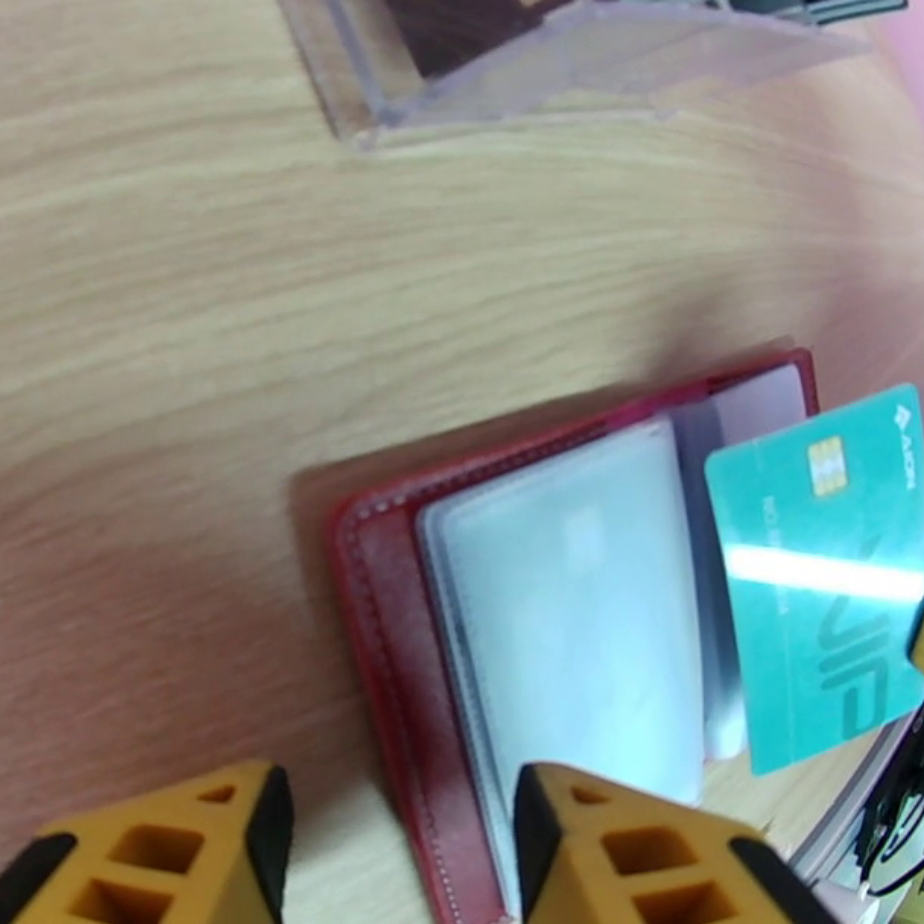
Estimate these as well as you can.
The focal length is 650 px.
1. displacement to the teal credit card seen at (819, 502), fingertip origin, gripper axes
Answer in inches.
Move the gripper 3.3 inches to the right, 1.2 inches up and 1.3 inches forward.
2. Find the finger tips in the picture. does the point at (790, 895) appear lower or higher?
In the picture, the point at (790, 895) appears lower than the finger tips.
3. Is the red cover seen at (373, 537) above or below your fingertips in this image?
In the image, the red cover seen at (373, 537) is above the fingertips.
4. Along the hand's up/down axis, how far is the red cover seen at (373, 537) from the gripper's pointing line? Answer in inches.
Approximately 1.3 inches up.
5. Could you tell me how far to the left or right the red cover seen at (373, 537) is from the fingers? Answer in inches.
I'd say 0.2 inches to the left.
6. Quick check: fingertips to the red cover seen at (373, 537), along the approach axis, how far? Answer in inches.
Looks like 0.9 inches.
